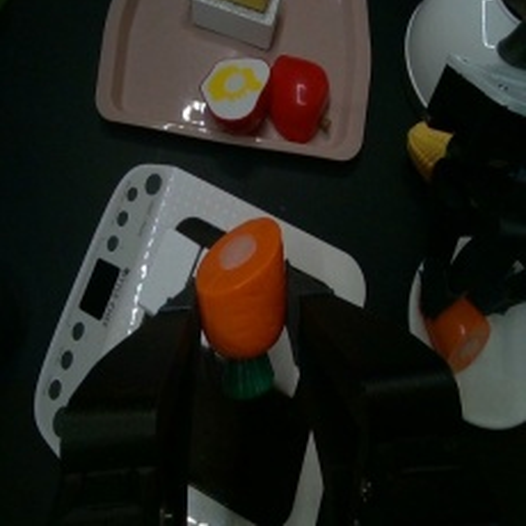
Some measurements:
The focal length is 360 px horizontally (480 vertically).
width across the red tomato at (300, 97): 4 centimetres
camera-to-egg at (234, 90) distance: 26 centimetres
the pink tray at (147, 44) or the red tomato at (300, 97) farther away: The pink tray
straight-line distance the egg at (234, 90) to the red tomato at (300, 97): 5 centimetres
